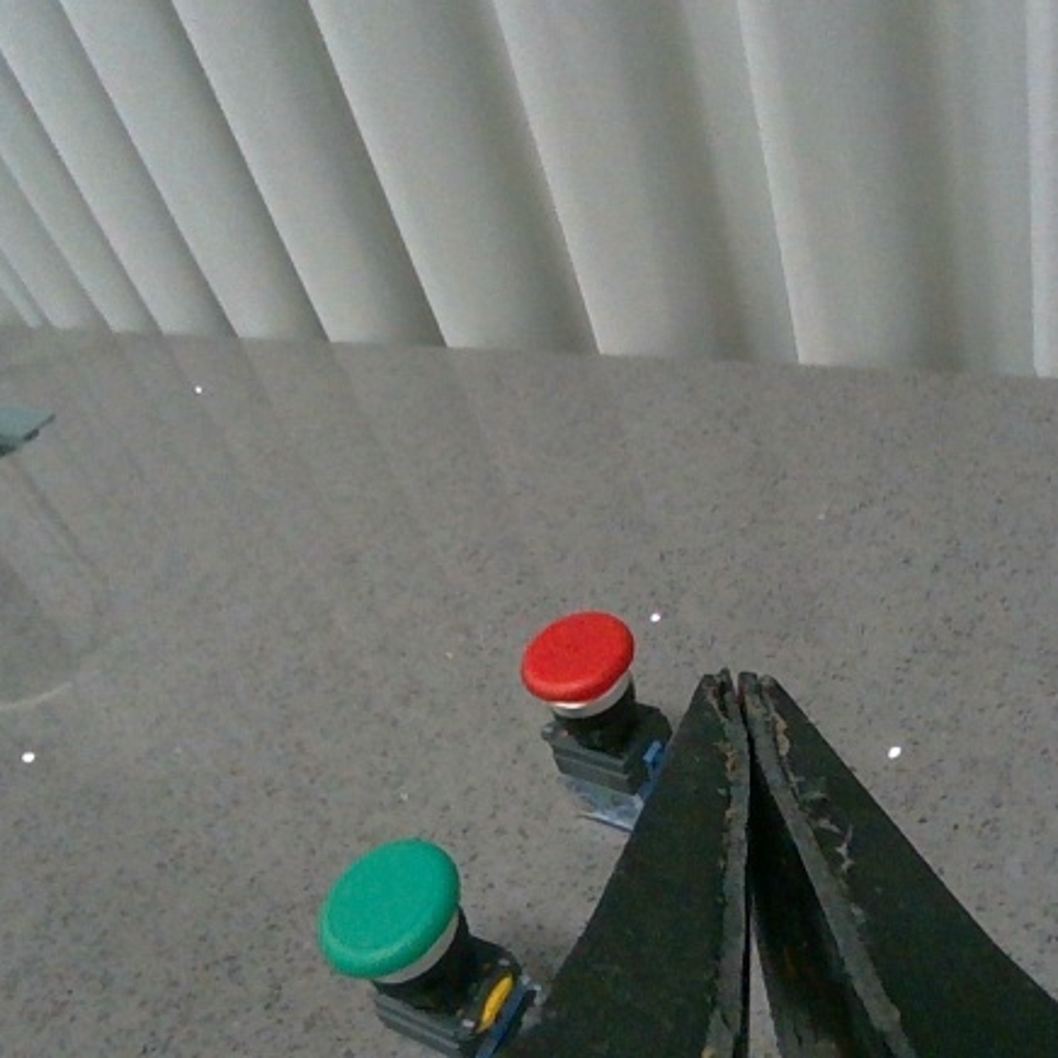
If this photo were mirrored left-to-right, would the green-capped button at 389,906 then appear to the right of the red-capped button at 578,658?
Yes.
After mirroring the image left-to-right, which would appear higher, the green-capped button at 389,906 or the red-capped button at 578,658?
The red-capped button.
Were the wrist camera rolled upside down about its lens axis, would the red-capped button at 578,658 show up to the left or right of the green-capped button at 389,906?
Left.
